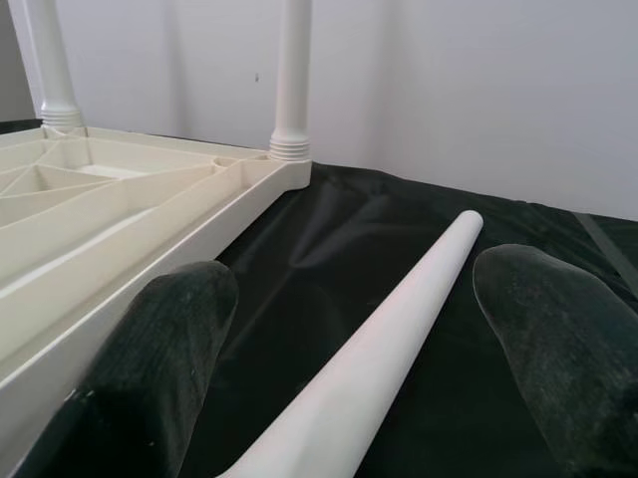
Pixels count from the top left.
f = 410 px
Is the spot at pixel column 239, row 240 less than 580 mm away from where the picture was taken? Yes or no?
Yes
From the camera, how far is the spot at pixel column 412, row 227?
393 mm
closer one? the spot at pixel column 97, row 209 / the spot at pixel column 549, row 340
The spot at pixel column 549, row 340
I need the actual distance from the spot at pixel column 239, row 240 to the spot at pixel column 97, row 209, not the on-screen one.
115 mm
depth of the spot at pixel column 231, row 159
440 mm
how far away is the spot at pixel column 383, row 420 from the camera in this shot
177 mm
